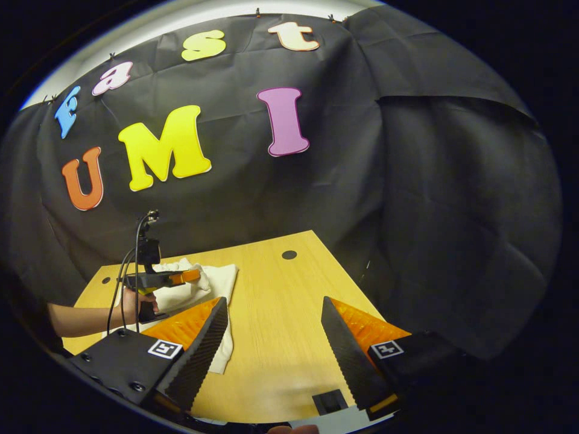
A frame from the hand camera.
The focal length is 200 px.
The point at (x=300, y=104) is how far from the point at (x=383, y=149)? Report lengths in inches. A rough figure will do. 16 in
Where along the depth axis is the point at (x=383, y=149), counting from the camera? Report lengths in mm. 708 mm
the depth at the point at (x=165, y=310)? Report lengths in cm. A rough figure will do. 42 cm
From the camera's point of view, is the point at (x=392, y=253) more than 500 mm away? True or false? true
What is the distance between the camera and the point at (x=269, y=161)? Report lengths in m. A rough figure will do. 0.68 m
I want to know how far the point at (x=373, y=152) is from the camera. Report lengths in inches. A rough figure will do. 28 in
